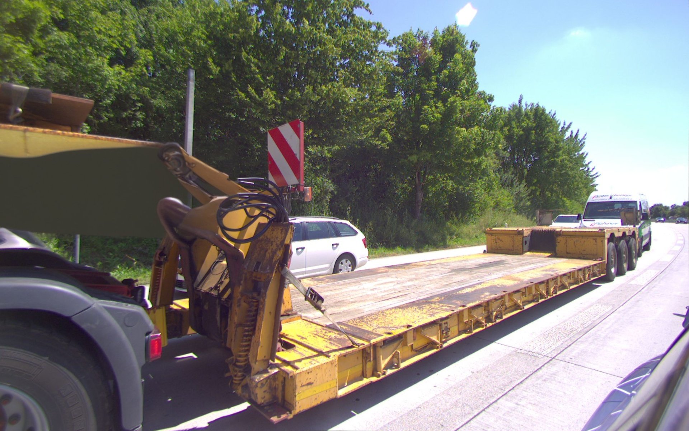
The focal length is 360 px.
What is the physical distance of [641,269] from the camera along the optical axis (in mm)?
9735

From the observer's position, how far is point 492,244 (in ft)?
32.1

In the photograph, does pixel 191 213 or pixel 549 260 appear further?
pixel 549 260

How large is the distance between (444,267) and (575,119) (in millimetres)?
42515

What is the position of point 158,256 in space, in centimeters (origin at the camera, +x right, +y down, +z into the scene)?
(-201, 48, 395)

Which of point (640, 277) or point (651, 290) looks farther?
point (640, 277)

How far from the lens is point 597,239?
8.01 metres

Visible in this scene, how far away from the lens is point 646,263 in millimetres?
11073

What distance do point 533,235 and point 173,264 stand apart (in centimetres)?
882

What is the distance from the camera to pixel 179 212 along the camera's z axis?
211 cm

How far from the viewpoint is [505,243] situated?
9.53 metres

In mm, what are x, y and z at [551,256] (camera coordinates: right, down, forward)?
(4879, 1000, 8201)

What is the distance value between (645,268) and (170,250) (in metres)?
12.0

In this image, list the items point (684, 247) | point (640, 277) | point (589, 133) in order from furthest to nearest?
point (589, 133) > point (684, 247) > point (640, 277)

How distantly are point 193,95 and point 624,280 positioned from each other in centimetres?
972

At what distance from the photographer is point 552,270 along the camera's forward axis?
19.3 ft

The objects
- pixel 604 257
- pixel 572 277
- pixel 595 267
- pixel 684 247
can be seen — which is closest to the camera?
pixel 572 277

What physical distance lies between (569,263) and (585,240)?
6.03 feet

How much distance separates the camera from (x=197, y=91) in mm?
2403

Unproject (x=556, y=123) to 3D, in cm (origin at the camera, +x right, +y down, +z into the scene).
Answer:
(2092, -820, 3439)

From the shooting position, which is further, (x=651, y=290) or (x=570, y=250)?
(x=570, y=250)

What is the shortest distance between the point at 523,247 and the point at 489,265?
3.32 metres

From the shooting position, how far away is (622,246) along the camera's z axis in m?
9.01
